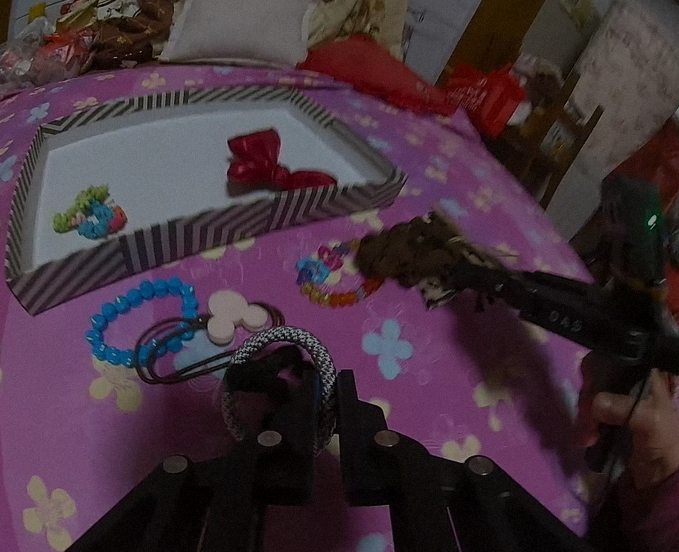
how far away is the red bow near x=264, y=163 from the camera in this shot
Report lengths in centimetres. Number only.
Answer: 24.1
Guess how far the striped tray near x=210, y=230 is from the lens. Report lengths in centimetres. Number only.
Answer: 17.7
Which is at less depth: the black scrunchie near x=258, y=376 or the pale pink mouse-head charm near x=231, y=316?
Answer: black scrunchie
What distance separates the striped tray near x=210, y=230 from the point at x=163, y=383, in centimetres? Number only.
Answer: 9.6
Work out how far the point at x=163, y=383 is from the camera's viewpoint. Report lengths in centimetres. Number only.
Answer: 12.9
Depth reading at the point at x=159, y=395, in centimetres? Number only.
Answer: 12.5
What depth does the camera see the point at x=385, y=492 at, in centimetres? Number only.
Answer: 6.1
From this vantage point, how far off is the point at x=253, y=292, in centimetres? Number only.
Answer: 18.5
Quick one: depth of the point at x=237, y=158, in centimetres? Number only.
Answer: 26.8
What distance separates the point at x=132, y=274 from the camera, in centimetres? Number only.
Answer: 15.8
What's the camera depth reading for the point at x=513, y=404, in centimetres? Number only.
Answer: 20.1
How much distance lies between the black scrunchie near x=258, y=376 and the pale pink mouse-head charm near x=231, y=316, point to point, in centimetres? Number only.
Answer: 4.8
